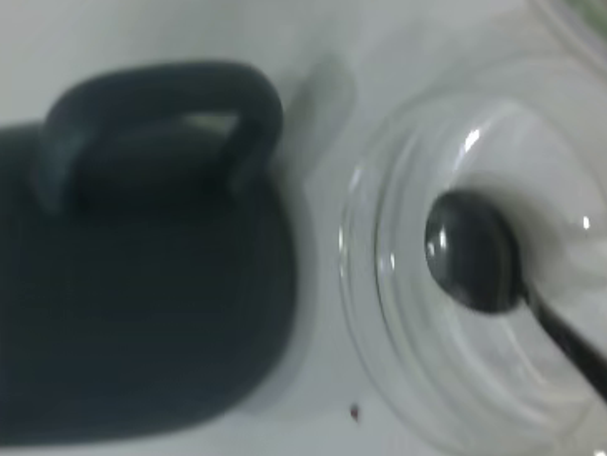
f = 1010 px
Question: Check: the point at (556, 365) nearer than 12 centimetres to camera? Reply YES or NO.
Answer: NO.

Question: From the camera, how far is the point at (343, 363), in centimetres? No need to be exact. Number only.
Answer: 27

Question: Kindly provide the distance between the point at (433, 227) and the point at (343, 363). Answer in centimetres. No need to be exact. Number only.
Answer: 6

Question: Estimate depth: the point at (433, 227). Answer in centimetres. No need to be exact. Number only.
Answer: 23

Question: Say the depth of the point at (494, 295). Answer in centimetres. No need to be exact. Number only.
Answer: 22

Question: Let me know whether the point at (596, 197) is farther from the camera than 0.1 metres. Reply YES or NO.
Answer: YES.

